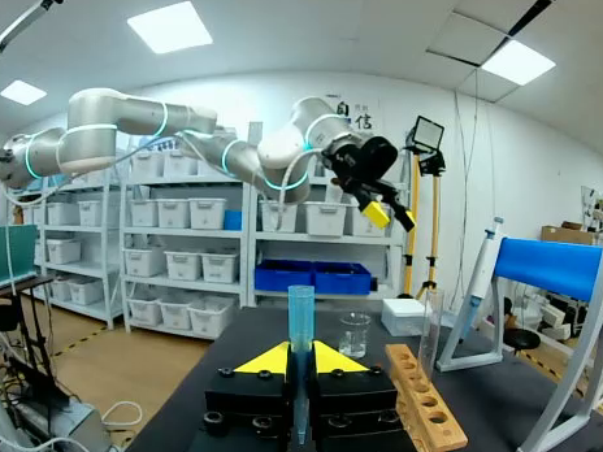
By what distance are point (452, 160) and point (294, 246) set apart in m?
1.828

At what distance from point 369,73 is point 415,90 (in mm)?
512

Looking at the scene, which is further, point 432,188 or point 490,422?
point 432,188

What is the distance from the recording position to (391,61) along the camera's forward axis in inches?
85.68

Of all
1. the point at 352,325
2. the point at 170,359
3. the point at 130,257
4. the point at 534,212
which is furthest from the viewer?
the point at 534,212

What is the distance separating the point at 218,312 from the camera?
6.530 feet

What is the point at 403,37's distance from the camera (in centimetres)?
176.9

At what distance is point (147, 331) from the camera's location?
2087 millimetres

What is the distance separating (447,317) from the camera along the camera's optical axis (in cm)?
67.2

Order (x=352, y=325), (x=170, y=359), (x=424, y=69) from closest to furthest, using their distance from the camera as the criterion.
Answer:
1. (x=352, y=325)
2. (x=170, y=359)
3. (x=424, y=69)

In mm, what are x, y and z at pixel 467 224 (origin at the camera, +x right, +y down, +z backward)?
(1692, -46, -2446)

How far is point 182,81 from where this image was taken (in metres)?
2.551

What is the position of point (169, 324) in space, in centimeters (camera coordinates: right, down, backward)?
(-110.5, 80.1, -199.5)

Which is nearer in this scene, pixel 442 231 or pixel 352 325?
pixel 352 325

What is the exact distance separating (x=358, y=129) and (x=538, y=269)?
243.0cm

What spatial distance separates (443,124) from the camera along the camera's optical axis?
2.457m

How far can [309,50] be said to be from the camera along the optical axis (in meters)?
2.138

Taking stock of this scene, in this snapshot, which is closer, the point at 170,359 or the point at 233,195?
the point at 170,359

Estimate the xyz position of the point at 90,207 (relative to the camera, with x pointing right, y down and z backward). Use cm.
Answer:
(-198.2, -21.7, -201.9)

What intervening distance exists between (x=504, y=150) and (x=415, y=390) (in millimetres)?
3296

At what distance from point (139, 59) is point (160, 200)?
1553 millimetres

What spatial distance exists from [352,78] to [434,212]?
1.568 metres

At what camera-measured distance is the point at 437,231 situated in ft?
6.688
